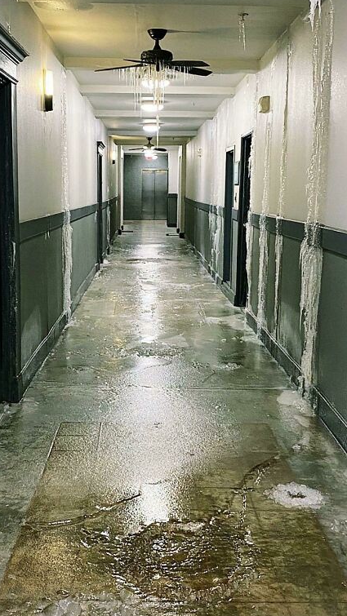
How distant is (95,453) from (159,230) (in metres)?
16.4

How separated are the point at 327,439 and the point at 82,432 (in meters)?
1.22

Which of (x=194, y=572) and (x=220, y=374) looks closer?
(x=194, y=572)

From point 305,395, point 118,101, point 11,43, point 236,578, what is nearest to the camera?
point 236,578

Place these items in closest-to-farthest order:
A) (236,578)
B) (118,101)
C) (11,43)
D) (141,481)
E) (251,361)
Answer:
(236,578) → (141,481) → (11,43) → (251,361) → (118,101)

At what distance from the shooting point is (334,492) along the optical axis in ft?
9.77

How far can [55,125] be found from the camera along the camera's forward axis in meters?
5.76

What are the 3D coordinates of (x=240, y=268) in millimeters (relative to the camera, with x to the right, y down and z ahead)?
(679, -406, 7358)

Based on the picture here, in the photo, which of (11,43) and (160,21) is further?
(160,21)

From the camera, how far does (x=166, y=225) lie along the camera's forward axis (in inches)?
839

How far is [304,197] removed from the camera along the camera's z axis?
4524 millimetres

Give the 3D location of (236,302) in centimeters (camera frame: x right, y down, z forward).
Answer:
(65, -6, 753)

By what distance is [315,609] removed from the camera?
2.15 m

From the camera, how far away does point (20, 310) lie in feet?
13.7

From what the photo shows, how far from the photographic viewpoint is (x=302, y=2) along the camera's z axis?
4018 millimetres

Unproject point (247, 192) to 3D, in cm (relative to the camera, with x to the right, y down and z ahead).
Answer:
(72, -112, 707)

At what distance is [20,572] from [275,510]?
3.31 ft

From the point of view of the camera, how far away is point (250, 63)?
21.0 feet

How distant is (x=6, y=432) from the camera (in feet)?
11.8

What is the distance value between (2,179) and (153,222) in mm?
19536

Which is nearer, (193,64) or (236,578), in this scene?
(236,578)

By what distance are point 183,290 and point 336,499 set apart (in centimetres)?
587

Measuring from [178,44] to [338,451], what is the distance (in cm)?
366
